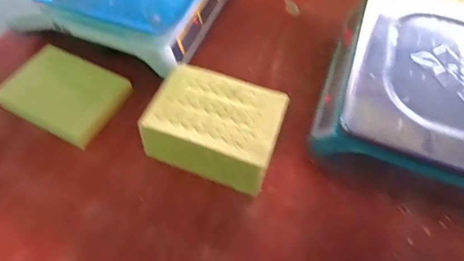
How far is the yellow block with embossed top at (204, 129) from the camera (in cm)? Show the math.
Edges: (146, 108), (273, 150)
True span ≈ 18.2 cm
Span in pixels = √((273 − 146)² + (150 − 108)²) = 134 px
Focal length ≈ 350 px
Depth = focal length × true span / span in pixels = 350 × 18.2 / 134 = 47.5 cm
